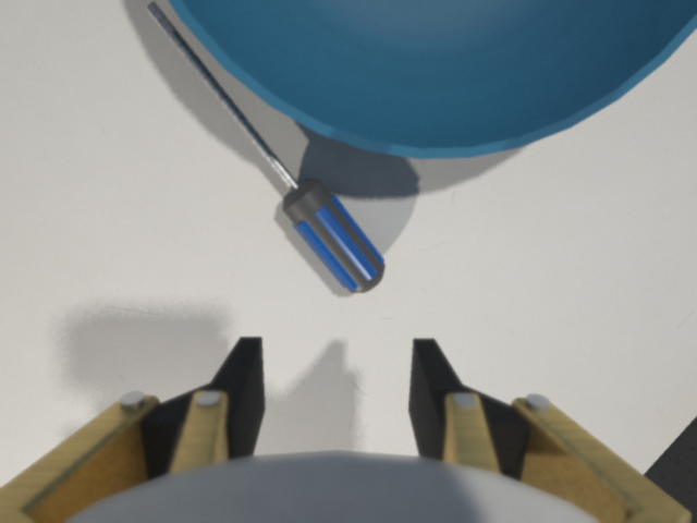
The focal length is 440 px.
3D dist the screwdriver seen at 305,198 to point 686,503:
25.7 centimeters
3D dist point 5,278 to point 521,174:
20.7 centimeters
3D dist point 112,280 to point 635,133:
21.2 centimeters
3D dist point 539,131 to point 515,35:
4.0 centimeters
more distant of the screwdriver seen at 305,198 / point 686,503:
point 686,503
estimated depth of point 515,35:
14.4 centimeters
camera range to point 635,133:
16.7 centimeters
